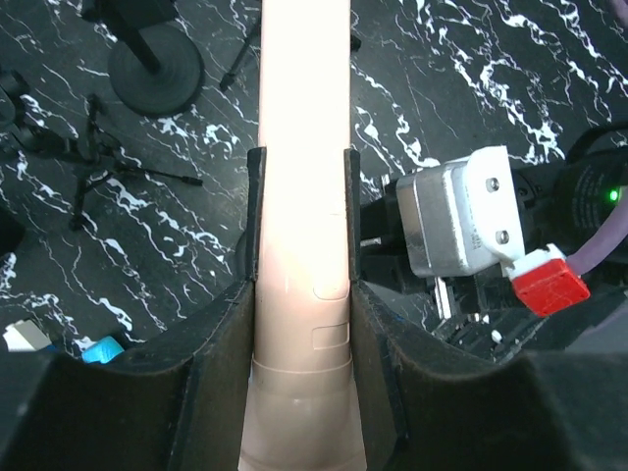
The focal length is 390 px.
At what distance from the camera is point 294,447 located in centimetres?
11.9

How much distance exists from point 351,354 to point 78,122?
1.542ft

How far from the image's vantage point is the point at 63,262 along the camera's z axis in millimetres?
462

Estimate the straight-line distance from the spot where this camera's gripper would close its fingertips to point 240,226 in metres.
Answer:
0.34

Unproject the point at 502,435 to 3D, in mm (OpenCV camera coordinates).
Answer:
(20, 20, 40)

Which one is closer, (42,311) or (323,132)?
(323,132)

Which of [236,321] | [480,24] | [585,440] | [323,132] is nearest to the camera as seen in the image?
[585,440]

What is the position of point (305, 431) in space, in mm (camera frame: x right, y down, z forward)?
(0, 60, 120)

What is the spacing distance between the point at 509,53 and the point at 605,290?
0.36m

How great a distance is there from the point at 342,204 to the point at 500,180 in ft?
0.21

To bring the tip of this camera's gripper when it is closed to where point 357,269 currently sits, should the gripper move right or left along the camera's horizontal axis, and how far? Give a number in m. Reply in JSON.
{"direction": "right", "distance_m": 0.020}

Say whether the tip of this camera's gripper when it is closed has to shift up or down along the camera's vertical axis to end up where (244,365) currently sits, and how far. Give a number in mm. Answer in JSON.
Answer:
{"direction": "down", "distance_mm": 21}

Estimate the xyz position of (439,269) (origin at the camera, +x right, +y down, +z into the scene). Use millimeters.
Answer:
(51, 12, 148)

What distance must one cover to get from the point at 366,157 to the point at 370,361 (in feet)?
1.39

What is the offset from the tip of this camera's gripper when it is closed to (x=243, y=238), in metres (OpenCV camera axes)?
(-0.077, -0.018, 0.334)

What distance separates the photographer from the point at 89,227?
0.46 metres

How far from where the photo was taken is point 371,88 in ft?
1.60

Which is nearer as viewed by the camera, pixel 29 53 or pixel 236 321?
pixel 236 321

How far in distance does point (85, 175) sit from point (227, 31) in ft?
0.78

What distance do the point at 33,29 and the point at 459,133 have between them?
1.754 feet

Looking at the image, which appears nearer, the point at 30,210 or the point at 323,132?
the point at 323,132

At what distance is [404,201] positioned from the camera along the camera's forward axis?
154 mm

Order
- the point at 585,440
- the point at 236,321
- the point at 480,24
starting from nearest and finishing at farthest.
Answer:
the point at 585,440, the point at 236,321, the point at 480,24

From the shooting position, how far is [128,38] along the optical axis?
1.162ft

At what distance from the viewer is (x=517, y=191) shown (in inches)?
8.20

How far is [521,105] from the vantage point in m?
0.51

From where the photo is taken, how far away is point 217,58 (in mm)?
467
